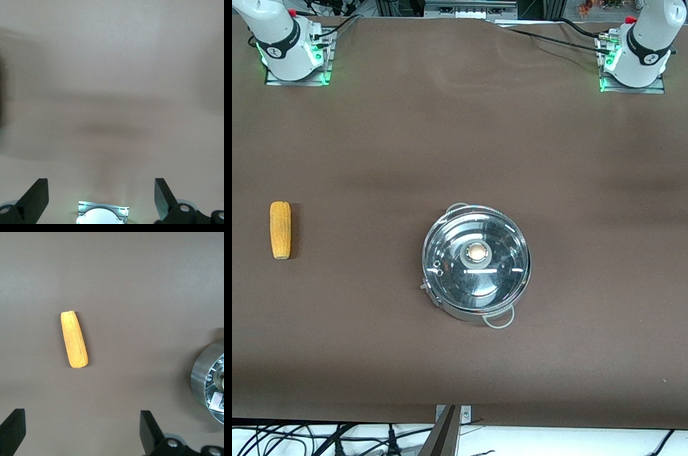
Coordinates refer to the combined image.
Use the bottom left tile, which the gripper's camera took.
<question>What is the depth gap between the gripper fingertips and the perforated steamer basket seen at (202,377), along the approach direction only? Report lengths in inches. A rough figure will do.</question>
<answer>13</answer>
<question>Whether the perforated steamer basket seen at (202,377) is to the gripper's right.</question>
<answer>Yes.</answer>
